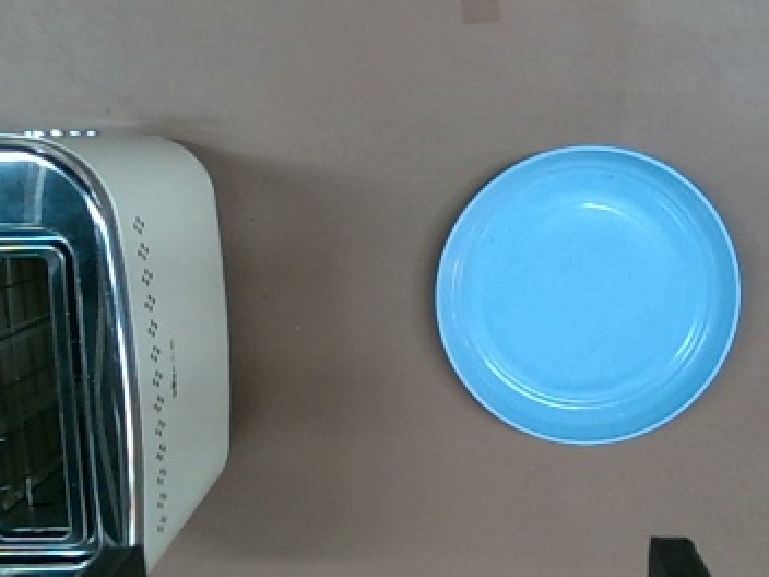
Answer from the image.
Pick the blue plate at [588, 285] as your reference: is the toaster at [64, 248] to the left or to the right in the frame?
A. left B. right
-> A
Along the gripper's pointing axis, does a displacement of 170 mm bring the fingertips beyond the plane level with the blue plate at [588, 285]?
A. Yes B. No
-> B
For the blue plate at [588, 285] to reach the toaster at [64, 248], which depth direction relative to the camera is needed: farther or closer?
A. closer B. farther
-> A
